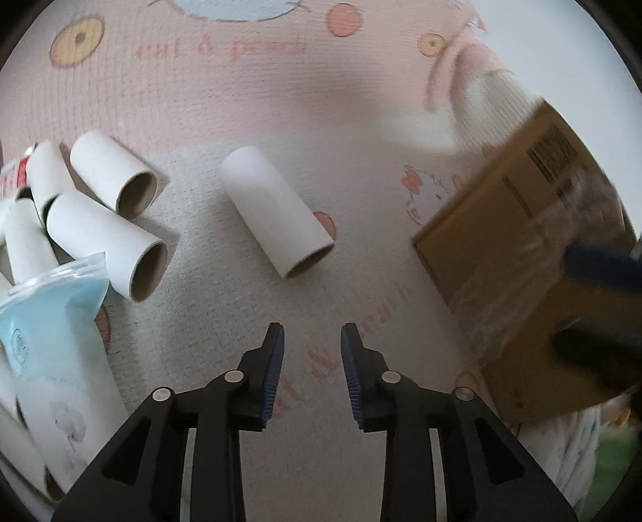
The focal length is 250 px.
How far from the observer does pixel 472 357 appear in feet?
0.65

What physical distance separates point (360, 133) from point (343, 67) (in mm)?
115

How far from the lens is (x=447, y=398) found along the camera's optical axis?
2.68 inches

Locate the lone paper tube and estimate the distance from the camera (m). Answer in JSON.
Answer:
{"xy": [277, 211], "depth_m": 0.156}

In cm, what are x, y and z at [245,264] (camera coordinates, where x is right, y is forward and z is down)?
(-5.1, 17.3, -0.2)

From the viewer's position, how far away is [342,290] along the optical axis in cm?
19.0

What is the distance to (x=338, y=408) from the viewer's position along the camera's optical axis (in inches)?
5.82

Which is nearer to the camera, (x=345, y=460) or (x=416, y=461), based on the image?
(x=416, y=461)

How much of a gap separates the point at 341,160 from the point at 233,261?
0.585 ft

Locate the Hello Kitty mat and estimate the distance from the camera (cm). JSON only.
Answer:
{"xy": [249, 80], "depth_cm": 22.6}

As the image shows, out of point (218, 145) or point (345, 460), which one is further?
point (218, 145)

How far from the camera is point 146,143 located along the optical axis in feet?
0.58

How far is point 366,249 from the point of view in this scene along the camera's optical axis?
0.22m

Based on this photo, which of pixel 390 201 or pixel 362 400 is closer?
pixel 362 400

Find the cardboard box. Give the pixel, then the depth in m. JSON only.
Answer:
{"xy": [518, 257], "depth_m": 0.142}

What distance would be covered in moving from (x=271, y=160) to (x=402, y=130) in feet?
0.86

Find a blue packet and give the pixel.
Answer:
[52, 321]

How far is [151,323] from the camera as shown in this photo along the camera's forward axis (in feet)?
0.42

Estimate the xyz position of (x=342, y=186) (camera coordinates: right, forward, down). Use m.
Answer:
(0.027, 0.245, -0.083)

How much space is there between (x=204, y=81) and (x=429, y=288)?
0.33m

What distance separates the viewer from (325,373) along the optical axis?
0.16m
